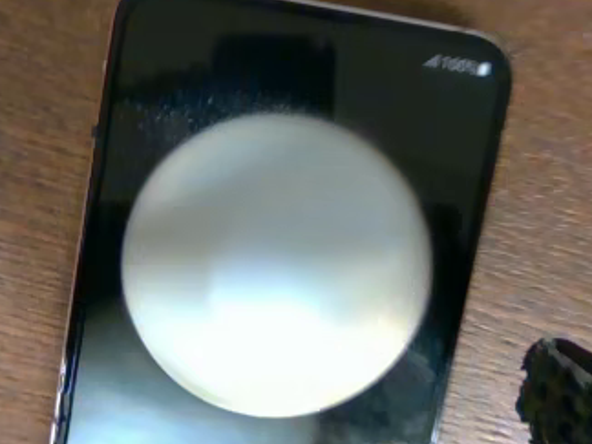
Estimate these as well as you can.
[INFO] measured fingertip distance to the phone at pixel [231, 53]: 5 cm.
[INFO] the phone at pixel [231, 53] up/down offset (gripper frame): Up 4 cm.
